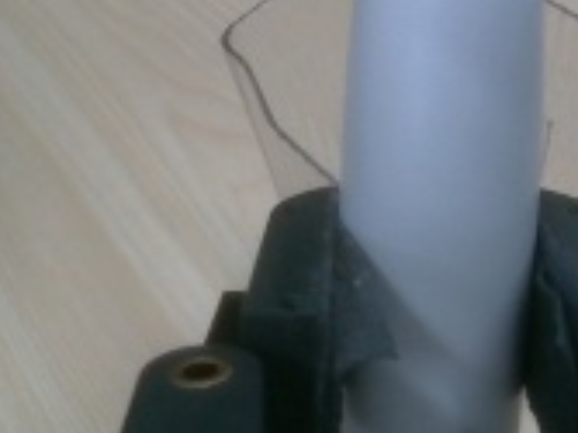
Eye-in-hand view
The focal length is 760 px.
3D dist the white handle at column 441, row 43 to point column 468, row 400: 4.1 cm
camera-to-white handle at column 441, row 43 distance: 8.0 cm
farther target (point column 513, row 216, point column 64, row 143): point column 64, row 143
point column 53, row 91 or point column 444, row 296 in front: point column 444, row 296
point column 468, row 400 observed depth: 8.6 cm
